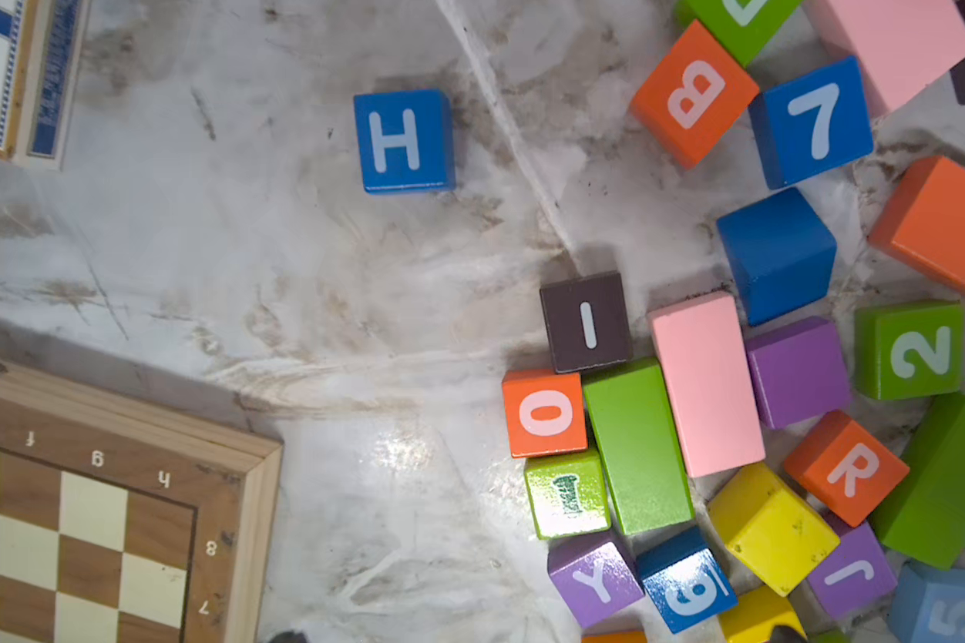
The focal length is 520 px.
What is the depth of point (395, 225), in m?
0.194
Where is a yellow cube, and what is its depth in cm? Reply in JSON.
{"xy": [771, 528], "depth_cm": 18.2}
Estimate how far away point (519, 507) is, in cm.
21.7
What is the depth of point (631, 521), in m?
0.199
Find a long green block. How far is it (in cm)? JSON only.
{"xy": [627, 403], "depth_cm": 18.9}
